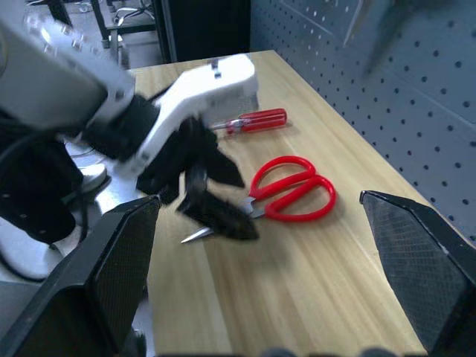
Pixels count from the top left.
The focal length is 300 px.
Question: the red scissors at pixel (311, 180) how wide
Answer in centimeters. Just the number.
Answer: 9.0

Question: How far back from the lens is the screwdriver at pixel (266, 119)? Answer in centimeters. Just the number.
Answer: 39.8

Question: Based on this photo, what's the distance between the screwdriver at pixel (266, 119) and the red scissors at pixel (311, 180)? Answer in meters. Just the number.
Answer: 0.121

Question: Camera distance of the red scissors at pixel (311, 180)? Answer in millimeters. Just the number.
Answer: 319

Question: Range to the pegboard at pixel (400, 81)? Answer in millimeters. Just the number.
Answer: 303

